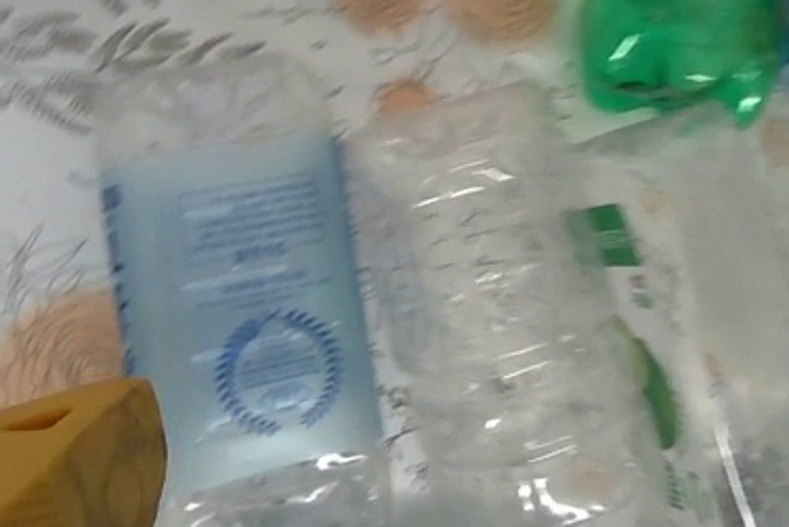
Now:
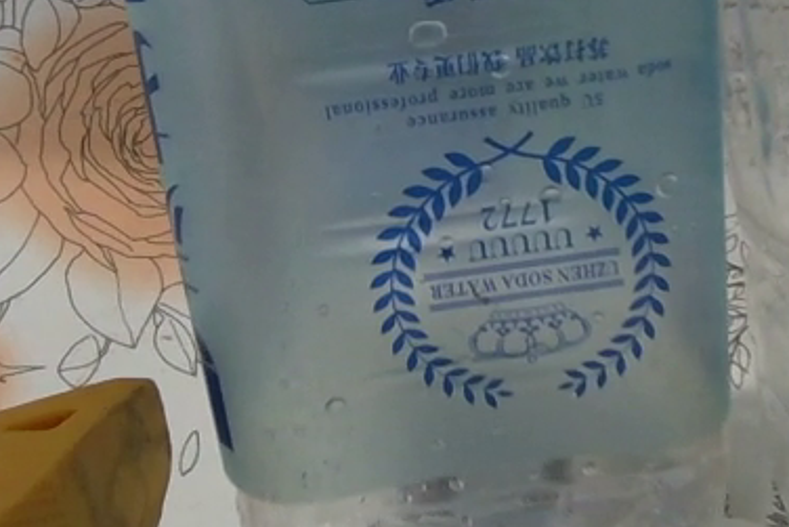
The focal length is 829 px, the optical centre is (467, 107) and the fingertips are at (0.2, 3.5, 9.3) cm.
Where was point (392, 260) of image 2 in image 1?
[224, 367]
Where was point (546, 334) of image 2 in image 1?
[292, 397]
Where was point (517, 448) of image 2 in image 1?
[284, 456]
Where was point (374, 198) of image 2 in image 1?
[217, 340]
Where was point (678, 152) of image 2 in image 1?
[338, 312]
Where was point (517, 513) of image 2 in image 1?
[288, 495]
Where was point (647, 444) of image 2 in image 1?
[341, 445]
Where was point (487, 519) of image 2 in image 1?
[274, 500]
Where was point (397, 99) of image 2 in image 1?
[226, 299]
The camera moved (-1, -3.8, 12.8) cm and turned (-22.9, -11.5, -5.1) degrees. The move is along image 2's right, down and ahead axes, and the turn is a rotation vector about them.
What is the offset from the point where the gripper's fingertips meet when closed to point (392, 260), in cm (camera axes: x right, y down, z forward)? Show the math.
In image 1: (224, 367)
Lens distortion: small
With the camera's turn undone = (224, 367) rotated by (22.9, 11.5, 5.1) degrees = (398, 10)
Disparity in y = 10 - 260 = -250 px
Pixels from centre = 10 - 107 = -97 px
Depth = (focal length × move down - pixels from centre × move ahead) / disparity = (829 × (-3.8) - (-97) × 12.8) / (-250) = (-3150.2 - (-1241.6)) / (-250) = -1908.6 / (-250) = 7.6 cm
Right of the camera = (x - centre x) × depth / focal length = (392 - 467) × 7.6 / 829 = -0.7 cm
Down from the camera = (y - centre y) × depth / focal length = (260 - 107) × 7.6 / 829 = 1.4 cm
From the fingertips = (right, down, depth) - fingertips = (-0.7, 1.4, 7.6) - (0.2, 3.5, 9.3) = (-0.9, -2.1, -1.7) cm
Between the fingers? no
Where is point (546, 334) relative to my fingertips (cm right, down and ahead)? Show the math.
In image 1: (292, 397)
Lens distortion: small
With the camera's turn undone = (292, 397) rotated by (22.9, 11.5, 5.1) degrees = (458, 43)
Disparity in y = 43 - 334 = -291 px
Pixels from centre = 43 - 107 = -64 px
Depth = (focal length × move down - pixels from centre × move ahead) / disparity = (829 × (-3.8) - (-64) × 12.8) / (-291) = (-3150.2 - (-819.2)) / (-291) = -2331 / (-291) = 8.0 cm
Right of the camera = (x - centre x) × depth / focal length = (546 - 467) × 8.0 / 829 = 0.8 cm
Down from the camera = (y - centre y) × depth / focal length = (334 - 107) × 8.0 / 829 = 2.2 cm
From the fingertips = (right, down, depth) - fingertips = (0.8, 2.2, 8.0) - (0.2, 3.5, 9.3) = (0.6, -1.3, -1.3) cm
Between the fingers? maybe
